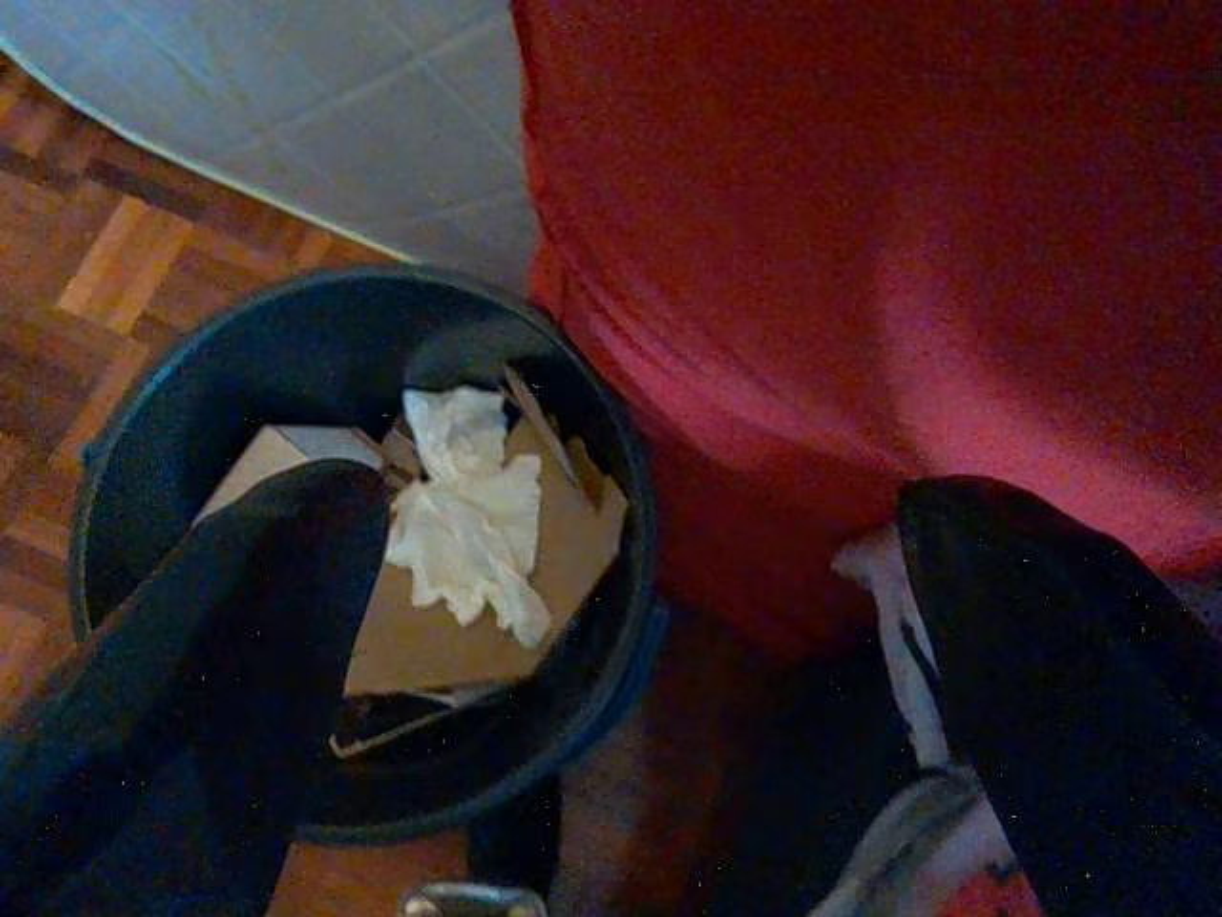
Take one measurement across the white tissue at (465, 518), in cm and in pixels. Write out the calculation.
Real size ≈ 16.1 cm
Edges: (460, 388), (469, 623)
Size in pixels = √((469 − 460)² + (623 − 388)²) = 235 px
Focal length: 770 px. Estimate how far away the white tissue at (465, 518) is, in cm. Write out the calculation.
Depth = focal length × real size / size in pixels = 770 × 16.1 / 235 = 52.8 cm
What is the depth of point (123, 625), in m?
0.06
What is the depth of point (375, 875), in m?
0.60
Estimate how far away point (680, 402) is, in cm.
33.3
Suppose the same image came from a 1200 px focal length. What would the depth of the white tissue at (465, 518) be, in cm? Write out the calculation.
Depth = focal length × real size / size in pixels = 1200 × 16.1 / 235 = 82.2 cm
